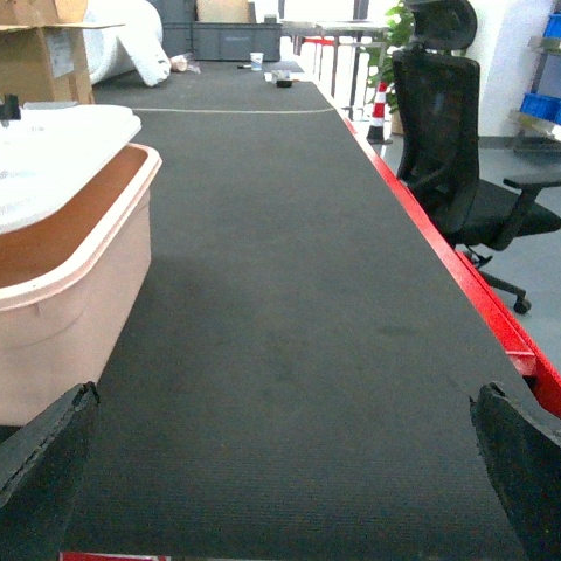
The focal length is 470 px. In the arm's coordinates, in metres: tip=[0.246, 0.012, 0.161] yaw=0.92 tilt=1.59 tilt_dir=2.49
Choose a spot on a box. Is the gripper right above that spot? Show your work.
Box: pixel (12, 329)
Going straight down, the gripper lands: below the image
Offset right in the image ≈ -0.153 m
Offset up in the image ≈ 0.165 m
Image right, in the arm's axes = (cos(yaw), sin(yaw)) = (cos(0.92), sin(0.92)) = (0.606, 0.796)
Image up, in the arm's axes = (-sin(yaw), cos(yaw)) = (-0.796, 0.606)
Move = offset right × image right + offset up × image up = -0.153 × (0.606, 0.796) + 0.165 × (-0.796, 0.606) = (-0.224, -0.022) m
New position = tip + move = (0.246, 0.012) + (-0.224, -0.022) = (0.022, -0.010) m
Length of the move = √((-0.224)² + (-0.022)²) = 0.225 m
Lined up (within 0.02 m)? 0.225 ≥ 0.02, so no
